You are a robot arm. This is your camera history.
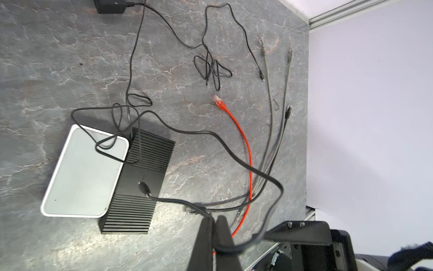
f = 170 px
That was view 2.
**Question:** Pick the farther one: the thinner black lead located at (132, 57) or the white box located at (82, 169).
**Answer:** the thinner black lead

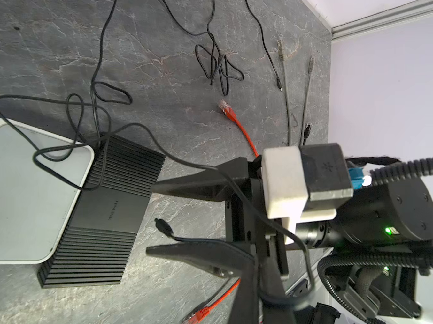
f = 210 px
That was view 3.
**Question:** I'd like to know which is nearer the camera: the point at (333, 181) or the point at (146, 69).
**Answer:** the point at (333, 181)

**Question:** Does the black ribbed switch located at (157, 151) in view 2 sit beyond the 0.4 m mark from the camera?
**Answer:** nope

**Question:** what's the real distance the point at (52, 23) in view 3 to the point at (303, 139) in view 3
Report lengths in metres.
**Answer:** approximately 0.513 m

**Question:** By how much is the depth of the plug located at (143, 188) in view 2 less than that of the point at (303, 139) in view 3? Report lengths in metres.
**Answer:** 0.294 m

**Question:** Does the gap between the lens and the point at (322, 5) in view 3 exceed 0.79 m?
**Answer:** nope

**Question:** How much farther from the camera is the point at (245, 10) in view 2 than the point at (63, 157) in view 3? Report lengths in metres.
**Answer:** 0.196 m

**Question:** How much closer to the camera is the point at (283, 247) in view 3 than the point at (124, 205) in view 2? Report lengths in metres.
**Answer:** 0.074 m

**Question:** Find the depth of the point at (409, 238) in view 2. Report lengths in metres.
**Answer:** approximately 0.578 m

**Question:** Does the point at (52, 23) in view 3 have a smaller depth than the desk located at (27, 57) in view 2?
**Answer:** nope

